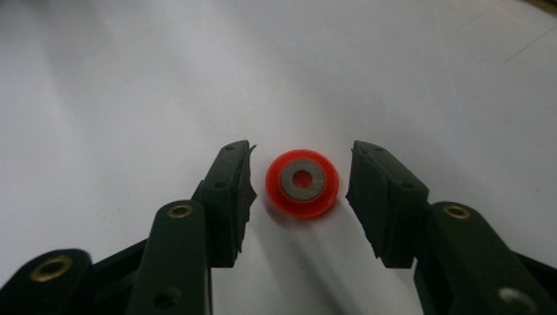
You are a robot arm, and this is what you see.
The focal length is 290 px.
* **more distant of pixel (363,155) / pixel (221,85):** Pixel (221,85).
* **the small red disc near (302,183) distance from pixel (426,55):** 10.1 centimetres.
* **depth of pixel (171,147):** 13.3 centimetres.
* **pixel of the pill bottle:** Pill bottle not found.
